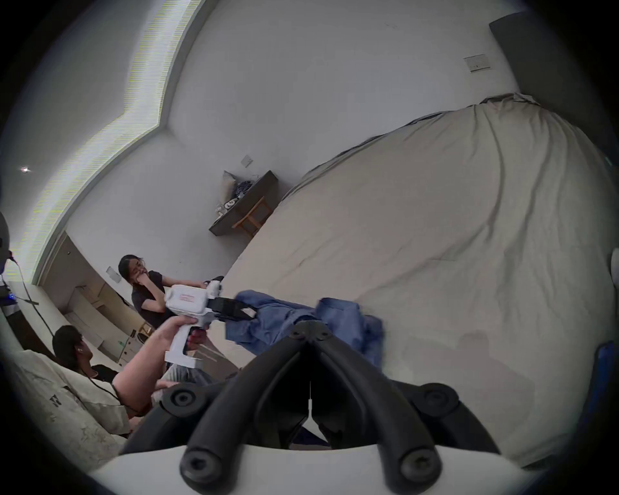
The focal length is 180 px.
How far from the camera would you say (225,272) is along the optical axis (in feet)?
7.49

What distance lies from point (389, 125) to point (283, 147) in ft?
3.06

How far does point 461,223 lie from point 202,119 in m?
2.36

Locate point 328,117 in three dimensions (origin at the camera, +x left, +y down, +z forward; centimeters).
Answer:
(-14.3, -96.6, 113.7)

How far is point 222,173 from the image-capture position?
207.7 centimetres

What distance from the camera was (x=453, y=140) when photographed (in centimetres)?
50.3

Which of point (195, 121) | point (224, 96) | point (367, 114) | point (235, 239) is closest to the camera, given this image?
point (367, 114)

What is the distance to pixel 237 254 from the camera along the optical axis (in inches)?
95.02

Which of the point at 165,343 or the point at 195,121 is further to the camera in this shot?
the point at 195,121

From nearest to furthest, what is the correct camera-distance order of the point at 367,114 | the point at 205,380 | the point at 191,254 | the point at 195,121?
1. the point at 205,380
2. the point at 367,114
3. the point at 195,121
4. the point at 191,254

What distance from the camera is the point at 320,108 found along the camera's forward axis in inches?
43.24

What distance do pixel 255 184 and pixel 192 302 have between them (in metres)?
1.52

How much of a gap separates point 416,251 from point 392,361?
228mm

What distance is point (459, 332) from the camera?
0.20 meters

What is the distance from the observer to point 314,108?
1116 millimetres

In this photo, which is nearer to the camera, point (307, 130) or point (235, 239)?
point (307, 130)

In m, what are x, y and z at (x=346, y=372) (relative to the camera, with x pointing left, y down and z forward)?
(-0.015, 0.050, 0.062)

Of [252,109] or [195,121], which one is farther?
[195,121]

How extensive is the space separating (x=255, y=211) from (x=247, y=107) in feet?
3.22

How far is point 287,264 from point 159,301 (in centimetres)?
97.2

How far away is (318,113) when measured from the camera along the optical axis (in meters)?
1.14

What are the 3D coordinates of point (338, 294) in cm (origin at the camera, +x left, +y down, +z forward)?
(-6.8, 10.9, 41.7)

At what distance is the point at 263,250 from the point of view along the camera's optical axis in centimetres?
95.3
